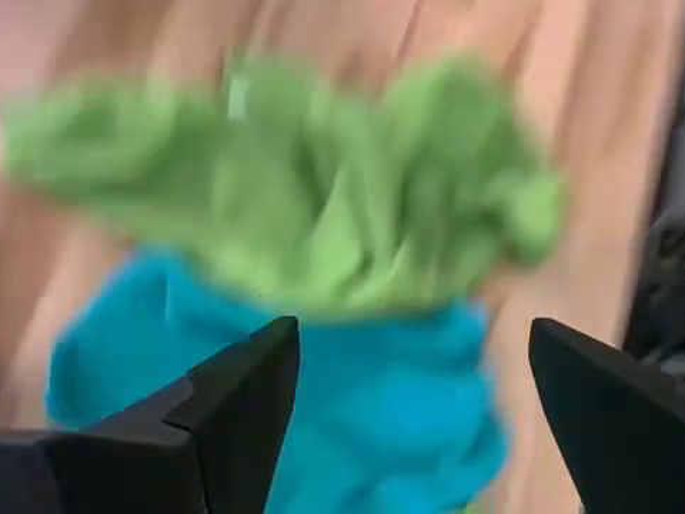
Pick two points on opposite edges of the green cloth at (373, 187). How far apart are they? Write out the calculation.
Real span ~ 30.2 cm
Endpoints: (33, 185), (559, 189)
Span in pixels = sqrt((559 - 33)**2 + (189 - 185)**2) = 526 px
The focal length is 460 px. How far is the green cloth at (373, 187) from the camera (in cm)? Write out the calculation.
Distance = focal length * real span / span in pixels = 460 * 30.2 / 526 = 26.4 cm
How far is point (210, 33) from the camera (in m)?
0.268
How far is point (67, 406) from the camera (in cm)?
22.6
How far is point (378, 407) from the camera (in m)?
0.274
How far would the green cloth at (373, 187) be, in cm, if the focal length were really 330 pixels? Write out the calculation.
Distance = focal length * real span / span in pixels = 330 * 30.2 / 526 = 18.9 cm
